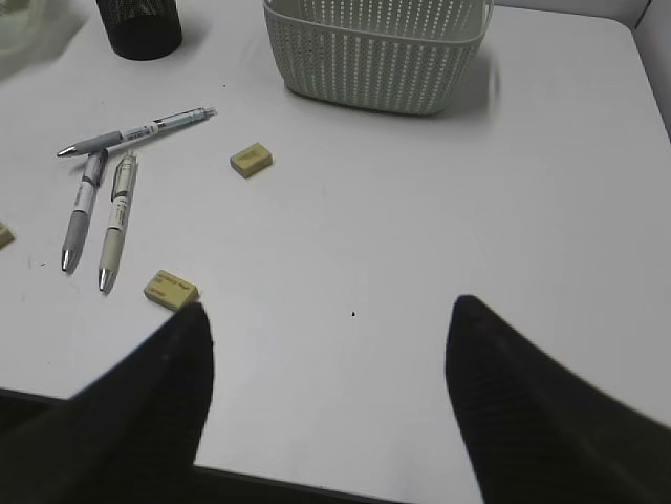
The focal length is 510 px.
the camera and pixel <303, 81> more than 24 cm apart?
Yep.
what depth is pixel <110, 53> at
55.8 cm from the camera.
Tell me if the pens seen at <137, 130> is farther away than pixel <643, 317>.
Yep.
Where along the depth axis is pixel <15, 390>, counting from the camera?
It's about 33.3 cm away.
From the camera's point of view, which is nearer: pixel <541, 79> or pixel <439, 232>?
Pixel <439, 232> is closer.
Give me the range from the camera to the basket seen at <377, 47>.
44.6 cm, roughly.
